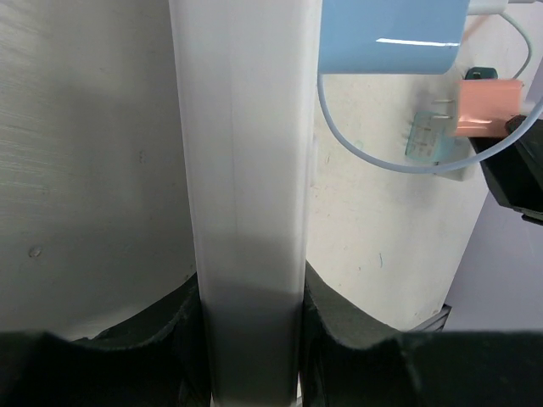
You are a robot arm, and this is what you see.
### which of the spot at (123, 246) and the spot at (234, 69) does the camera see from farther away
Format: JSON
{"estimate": "spot at (123, 246)"}

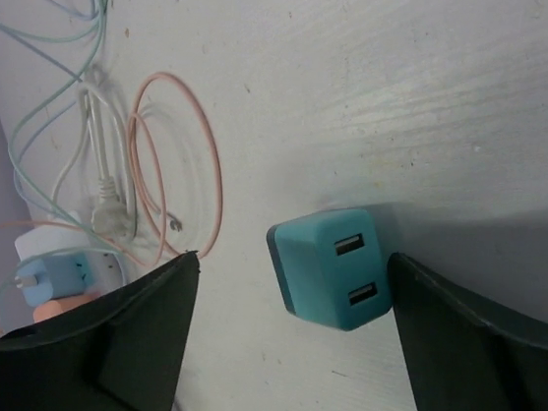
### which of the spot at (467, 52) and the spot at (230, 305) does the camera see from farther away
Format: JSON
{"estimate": "spot at (230, 305)"}

